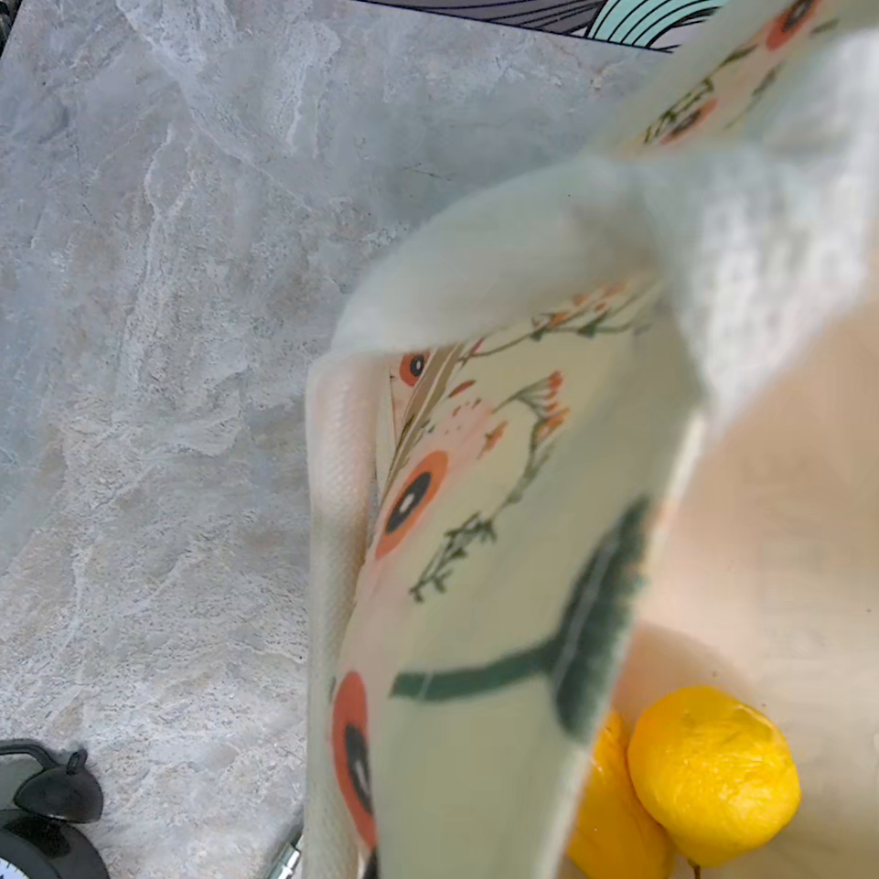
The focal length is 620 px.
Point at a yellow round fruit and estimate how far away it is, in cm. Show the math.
Pixel: (713, 769)
Endpoints: (654, 817), (772, 723)
Apparent size = √((772 − 654)² + (817 − 723)²) = 151 px
Physical size ≈ 5.3 cm
Depth = focal length × physical size ÷ apparent size = 620 × 5.3 ÷ 151 = 21.8 cm
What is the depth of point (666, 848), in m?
0.246
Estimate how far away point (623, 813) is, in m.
0.244
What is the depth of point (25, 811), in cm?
27.4
